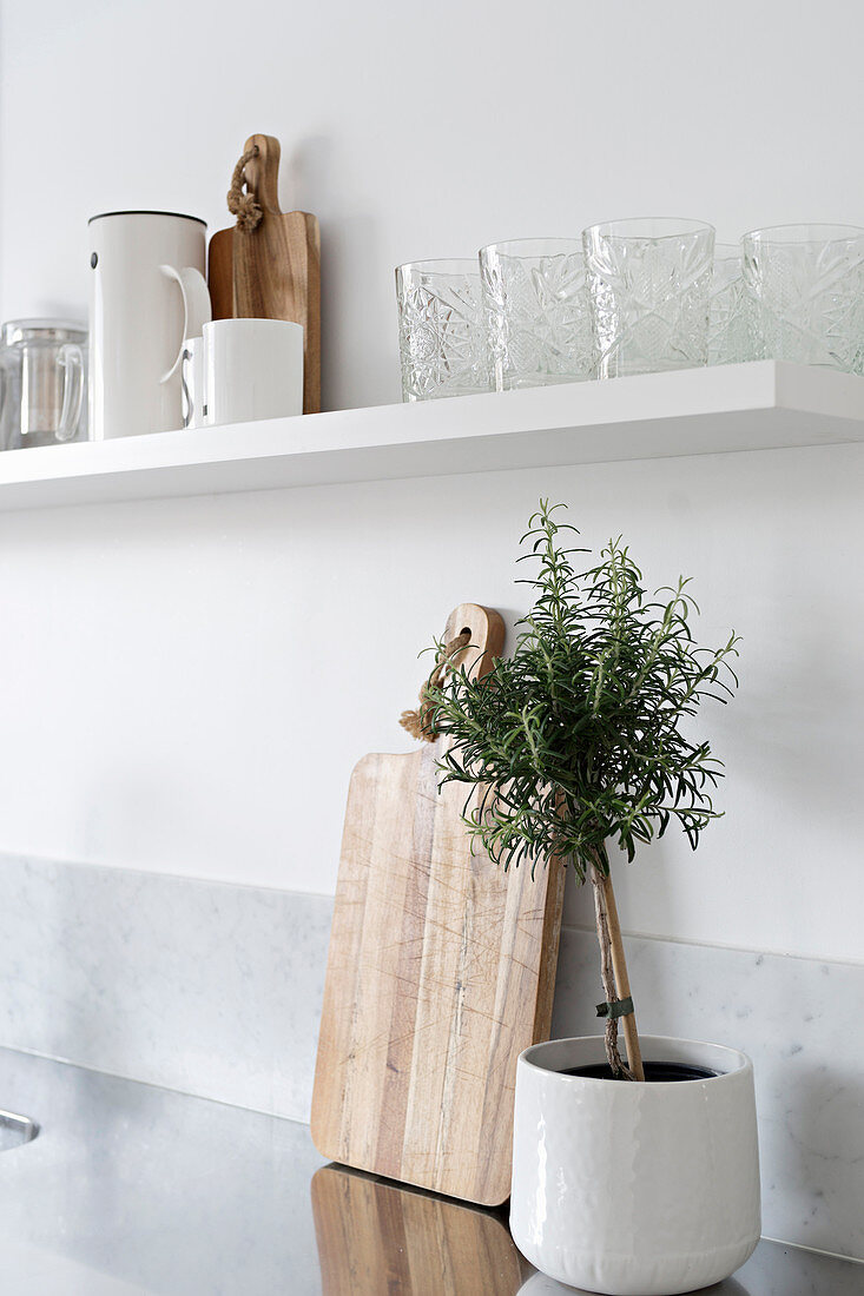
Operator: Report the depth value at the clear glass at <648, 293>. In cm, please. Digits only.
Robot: 126.4
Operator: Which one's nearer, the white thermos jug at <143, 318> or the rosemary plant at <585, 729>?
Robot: rosemary plant
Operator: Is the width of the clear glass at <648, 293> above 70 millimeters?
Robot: yes
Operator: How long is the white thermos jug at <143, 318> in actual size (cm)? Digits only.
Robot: 16.9
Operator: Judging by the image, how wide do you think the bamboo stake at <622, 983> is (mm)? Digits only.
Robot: 8
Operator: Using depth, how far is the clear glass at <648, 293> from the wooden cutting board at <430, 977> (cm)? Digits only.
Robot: 50.8
